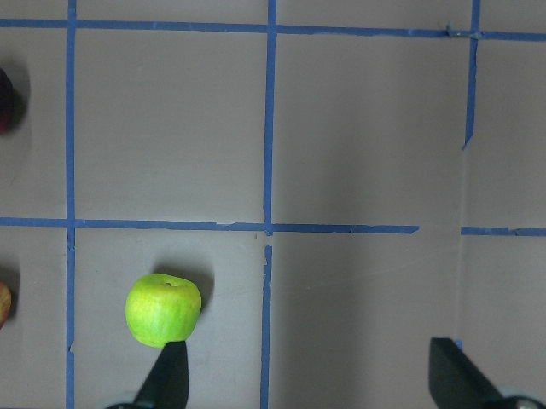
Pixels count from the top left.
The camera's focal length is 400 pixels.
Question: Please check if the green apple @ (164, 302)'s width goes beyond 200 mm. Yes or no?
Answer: No

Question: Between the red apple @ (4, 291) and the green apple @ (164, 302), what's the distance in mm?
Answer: 208 mm

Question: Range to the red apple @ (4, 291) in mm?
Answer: 466 mm

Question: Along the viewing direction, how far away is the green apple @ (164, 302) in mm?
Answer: 418 mm

